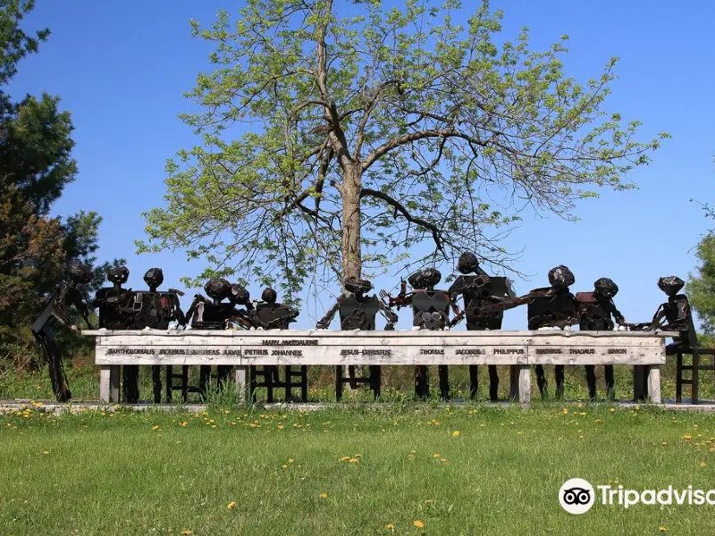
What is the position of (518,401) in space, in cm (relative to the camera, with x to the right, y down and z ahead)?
(245, 203, 1333)

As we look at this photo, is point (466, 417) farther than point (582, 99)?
No

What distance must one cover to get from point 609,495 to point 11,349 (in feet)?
60.7

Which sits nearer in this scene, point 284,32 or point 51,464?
point 51,464

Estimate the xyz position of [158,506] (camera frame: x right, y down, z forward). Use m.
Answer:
(-1.49, 1.79, 6.55)

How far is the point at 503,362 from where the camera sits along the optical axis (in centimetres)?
1295

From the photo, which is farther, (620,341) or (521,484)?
(620,341)

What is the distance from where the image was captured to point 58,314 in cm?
1339

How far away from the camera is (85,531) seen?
19.6 feet

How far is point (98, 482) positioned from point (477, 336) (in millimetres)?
6779

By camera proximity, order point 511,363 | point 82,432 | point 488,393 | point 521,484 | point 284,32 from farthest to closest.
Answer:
point 284,32
point 488,393
point 511,363
point 82,432
point 521,484

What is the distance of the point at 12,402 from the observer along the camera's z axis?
14.0m

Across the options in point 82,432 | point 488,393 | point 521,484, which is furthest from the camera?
point 488,393

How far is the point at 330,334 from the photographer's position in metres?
12.9

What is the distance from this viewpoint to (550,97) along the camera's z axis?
18.7 m

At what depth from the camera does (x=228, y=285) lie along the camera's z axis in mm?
13648

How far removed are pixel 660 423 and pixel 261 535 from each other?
22.9 ft

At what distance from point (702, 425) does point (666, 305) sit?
2850 mm

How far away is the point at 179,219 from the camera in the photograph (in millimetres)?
19078

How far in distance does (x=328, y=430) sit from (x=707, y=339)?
22342mm

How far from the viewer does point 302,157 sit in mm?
20672

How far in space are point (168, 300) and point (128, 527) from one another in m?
7.81

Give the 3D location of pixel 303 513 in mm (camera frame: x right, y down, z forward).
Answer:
(-388, 1761, 6301)
